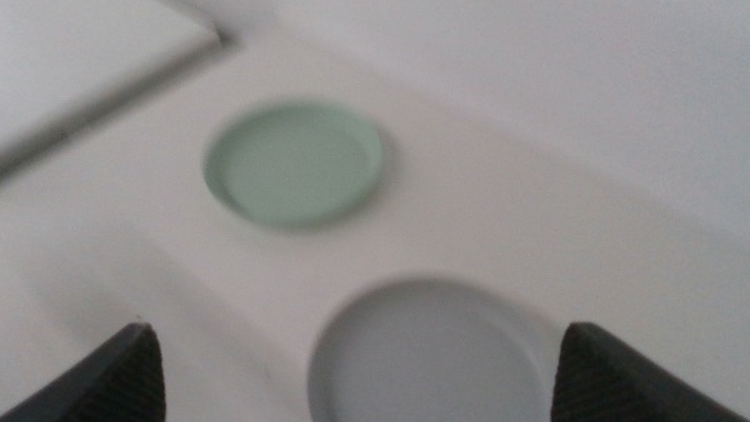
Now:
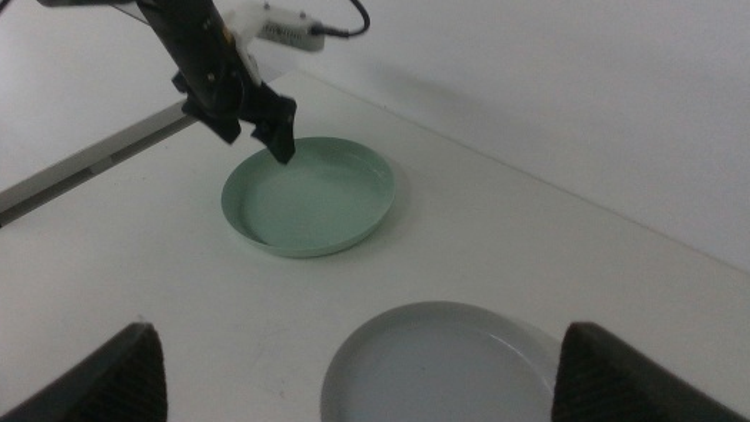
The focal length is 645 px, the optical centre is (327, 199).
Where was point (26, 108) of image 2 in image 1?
out of view
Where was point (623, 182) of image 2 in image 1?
[615, 148]
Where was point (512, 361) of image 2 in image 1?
[499, 333]
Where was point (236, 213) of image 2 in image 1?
[218, 182]
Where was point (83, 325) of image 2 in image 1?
[62, 300]
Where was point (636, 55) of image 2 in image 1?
[632, 16]
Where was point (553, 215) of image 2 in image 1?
[543, 181]
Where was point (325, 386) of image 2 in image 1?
[309, 362]
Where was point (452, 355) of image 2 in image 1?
[438, 328]
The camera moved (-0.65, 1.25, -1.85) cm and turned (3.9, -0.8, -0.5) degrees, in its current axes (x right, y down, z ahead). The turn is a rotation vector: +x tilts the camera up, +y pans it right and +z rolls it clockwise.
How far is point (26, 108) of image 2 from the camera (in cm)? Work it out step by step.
In image 1: out of view, so can't triangulate
Depth ≈ 86.4 cm
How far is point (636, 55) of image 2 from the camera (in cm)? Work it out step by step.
In image 1: (632, 16)
Lens distortion: small
With the camera's turn undone = (632, 16) rotated by (-3.9, 0.8, 0.5) degrees = (639, 64)
Shift in y = 64 − 55 = 9 px, too small to triangulate
Depth ≈ 54.4 cm
